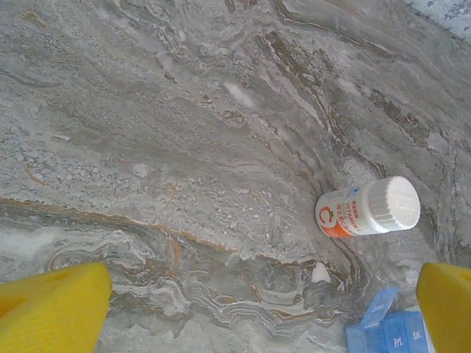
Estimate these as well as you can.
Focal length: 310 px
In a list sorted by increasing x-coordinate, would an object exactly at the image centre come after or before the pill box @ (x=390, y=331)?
before
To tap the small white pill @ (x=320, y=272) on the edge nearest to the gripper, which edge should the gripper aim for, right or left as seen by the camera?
left
